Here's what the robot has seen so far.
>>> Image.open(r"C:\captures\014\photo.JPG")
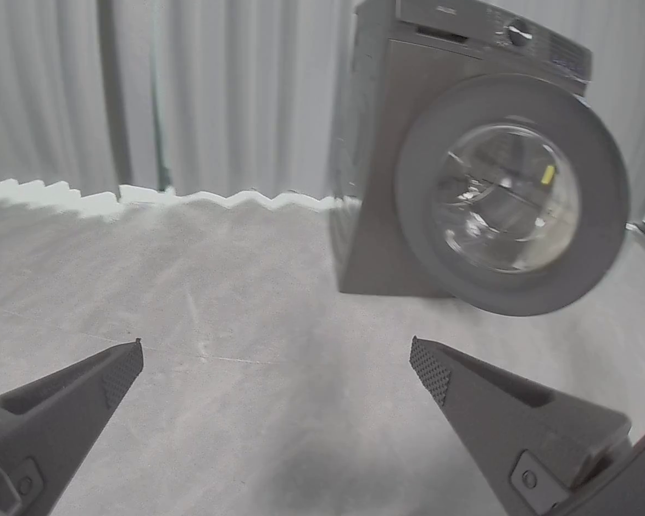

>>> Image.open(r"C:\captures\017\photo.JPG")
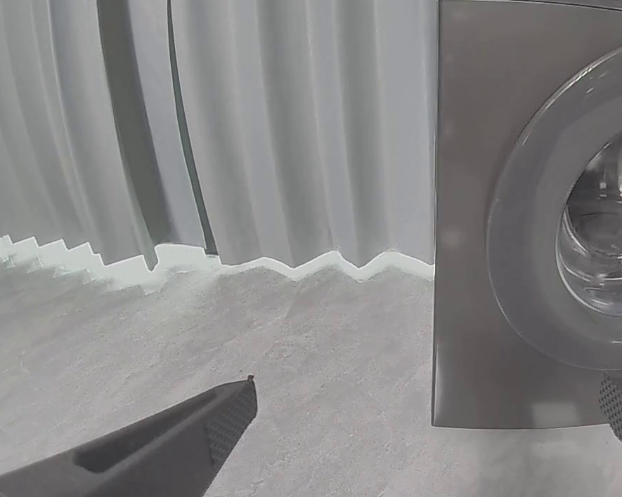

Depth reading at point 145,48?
Maybe 36.6 in.
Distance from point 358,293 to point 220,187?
Estimated: 20.8 in.
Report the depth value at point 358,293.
I'd say 41.8 in.
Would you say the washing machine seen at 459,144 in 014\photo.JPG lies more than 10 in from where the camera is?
yes
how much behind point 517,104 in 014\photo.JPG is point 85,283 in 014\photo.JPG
6.9 in, approximately.
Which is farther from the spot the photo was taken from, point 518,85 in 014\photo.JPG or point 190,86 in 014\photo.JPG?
Point 190,86 in 014\photo.JPG.
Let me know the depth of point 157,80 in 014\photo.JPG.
The depth is 32.9 in.
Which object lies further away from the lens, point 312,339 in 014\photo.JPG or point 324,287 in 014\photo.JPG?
That would be point 324,287 in 014\photo.JPG.
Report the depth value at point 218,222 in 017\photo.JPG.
Maybe 47.1 in.
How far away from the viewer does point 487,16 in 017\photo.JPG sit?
11.0 in.
